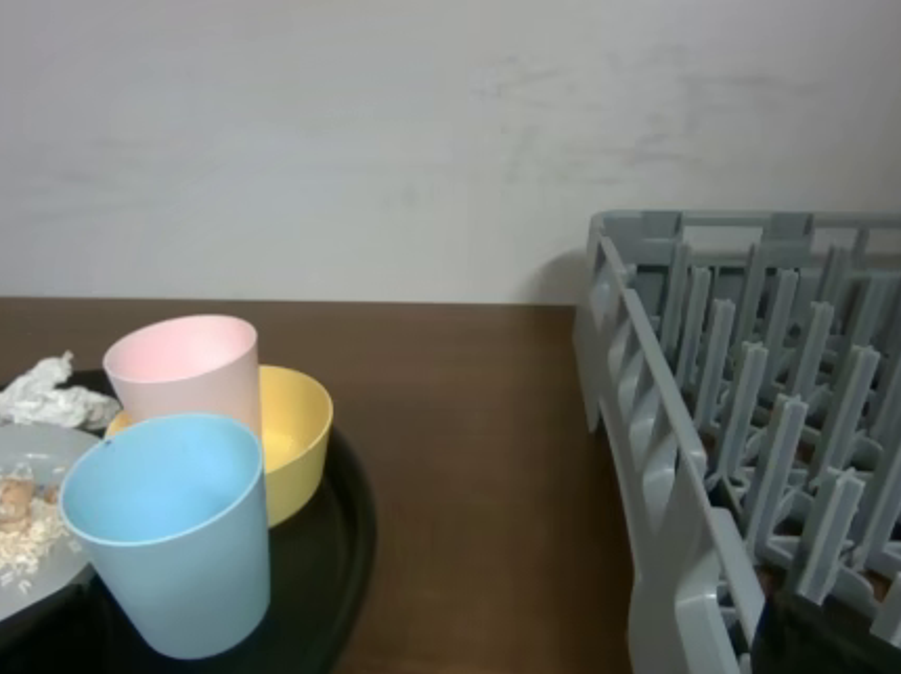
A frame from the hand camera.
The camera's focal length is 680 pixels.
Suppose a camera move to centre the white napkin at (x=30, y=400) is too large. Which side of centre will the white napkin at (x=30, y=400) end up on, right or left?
Right

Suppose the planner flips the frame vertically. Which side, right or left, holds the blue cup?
Left

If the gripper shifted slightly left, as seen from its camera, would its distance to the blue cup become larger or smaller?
Smaller

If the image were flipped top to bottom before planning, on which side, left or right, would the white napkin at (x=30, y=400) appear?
Left

